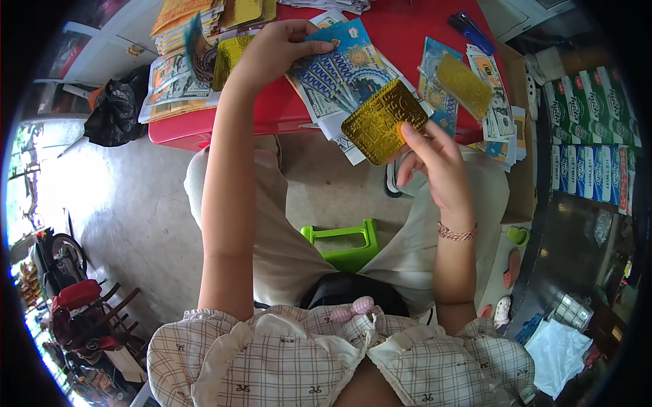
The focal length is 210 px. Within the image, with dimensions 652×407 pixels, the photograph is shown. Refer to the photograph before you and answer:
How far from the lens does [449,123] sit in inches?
9.21

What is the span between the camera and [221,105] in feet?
0.580

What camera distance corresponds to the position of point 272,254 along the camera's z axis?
32.4 cm

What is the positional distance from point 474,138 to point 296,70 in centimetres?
35.8

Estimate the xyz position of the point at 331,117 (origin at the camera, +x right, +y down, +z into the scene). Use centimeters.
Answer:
(0.3, -10.7, 22.7)

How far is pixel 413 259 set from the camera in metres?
0.365

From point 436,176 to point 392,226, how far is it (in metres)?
0.594

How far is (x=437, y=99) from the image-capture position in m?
0.227

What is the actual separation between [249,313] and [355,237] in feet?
1.961

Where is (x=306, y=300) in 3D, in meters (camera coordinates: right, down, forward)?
(-0.040, 0.168, 0.361)

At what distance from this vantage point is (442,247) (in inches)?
11.12

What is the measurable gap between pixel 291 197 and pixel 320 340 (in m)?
0.630

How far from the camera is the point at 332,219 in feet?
2.590

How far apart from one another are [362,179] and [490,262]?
823 millimetres

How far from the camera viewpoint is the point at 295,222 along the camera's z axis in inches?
31.25

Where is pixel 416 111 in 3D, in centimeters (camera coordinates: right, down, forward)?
(10.8, -12.1, 21.9)

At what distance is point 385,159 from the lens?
0.775ft

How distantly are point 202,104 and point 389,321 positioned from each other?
1.225ft
